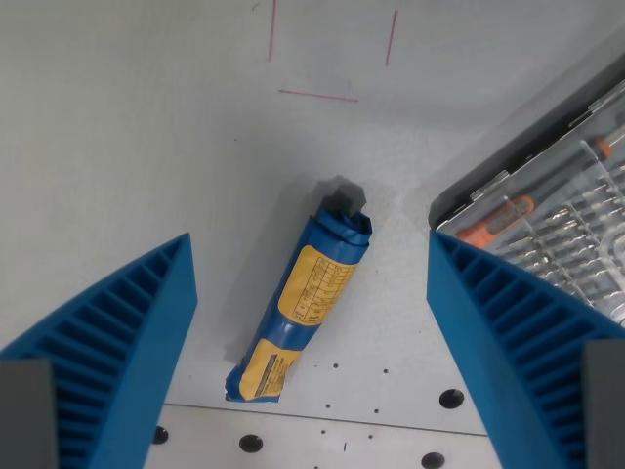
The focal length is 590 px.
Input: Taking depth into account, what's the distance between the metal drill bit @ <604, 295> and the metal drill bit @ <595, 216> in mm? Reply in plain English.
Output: Around 53 mm.
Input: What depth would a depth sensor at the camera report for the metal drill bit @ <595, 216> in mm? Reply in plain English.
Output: Approximately 350 mm.
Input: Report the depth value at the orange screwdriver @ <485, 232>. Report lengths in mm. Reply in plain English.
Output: Depth: 352 mm.
